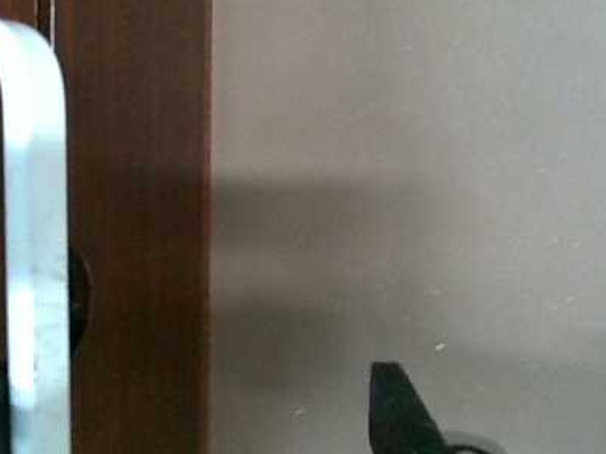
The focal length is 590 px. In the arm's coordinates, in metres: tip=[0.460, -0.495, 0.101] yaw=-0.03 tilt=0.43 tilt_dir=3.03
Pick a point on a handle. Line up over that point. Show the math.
Handle: at (37, 299)
Where the gripper would land: (313, 295)
Offset right in the image ≈ -0.014 m
Offset up in the image ≈ 0.037 m
Image right, in the arm's axes = (cos(yaw), sin(yaw)) = (cos(-0.03), sin(-0.03)) = (1.000, -0.030)
Image up, in the arm's axes = (-sin(yaw), cos(yaw)) = (0.030, 1.000)
Move = offset right · image right + offset up · image up = -0.014 · (1.000, -0.030) + 0.037 · (0.030, 1.000) = (-0.013, 0.037) m
Target = tip + move = (0.460, -0.495) + (-0.013, 0.037) = (0.447, -0.458) m
Length of the move = √((-0.013)² + 0.037²) = 0.039 m
Lined up before the move (within 0.02 m)? 0.039 ≥ 0.02, so no
